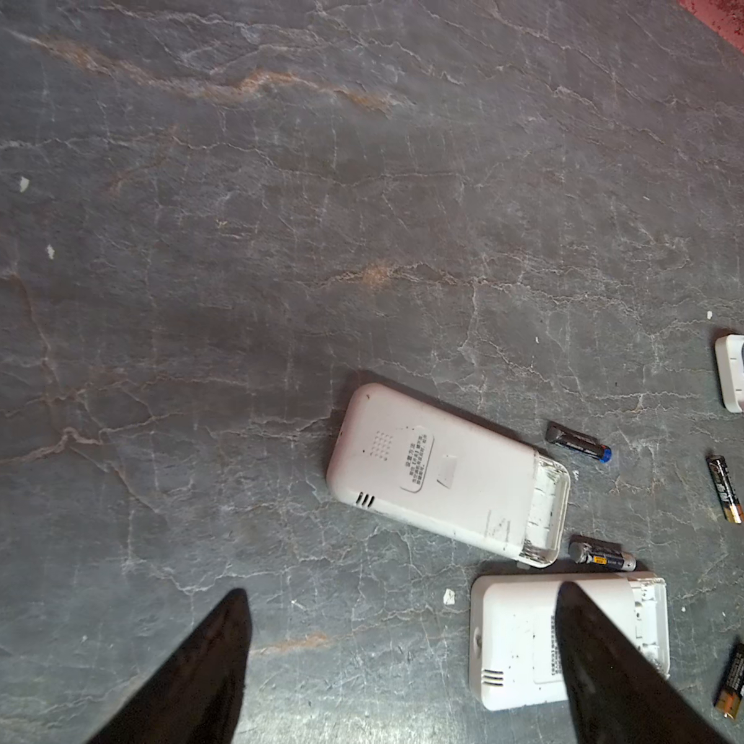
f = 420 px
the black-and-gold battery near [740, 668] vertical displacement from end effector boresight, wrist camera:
19.2 cm down
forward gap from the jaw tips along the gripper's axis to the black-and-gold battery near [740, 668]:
9.5 cm
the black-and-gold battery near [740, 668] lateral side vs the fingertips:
right
